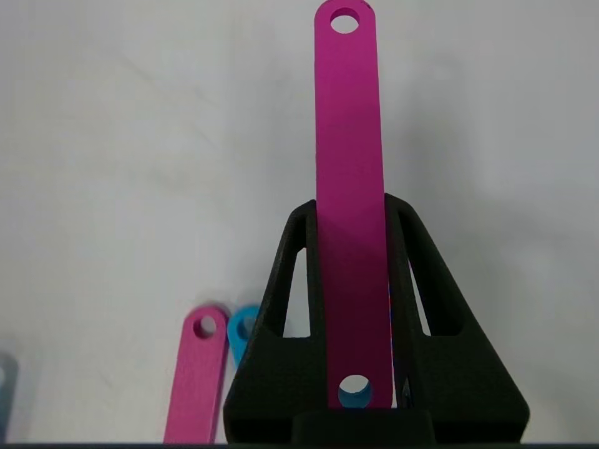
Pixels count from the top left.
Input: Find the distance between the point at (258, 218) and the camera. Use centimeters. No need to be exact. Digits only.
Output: 18
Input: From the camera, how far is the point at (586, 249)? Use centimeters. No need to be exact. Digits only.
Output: 16
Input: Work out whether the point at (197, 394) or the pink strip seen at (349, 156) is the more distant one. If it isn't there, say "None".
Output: point at (197, 394)
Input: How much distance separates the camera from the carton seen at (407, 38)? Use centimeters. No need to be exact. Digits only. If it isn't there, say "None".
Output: None
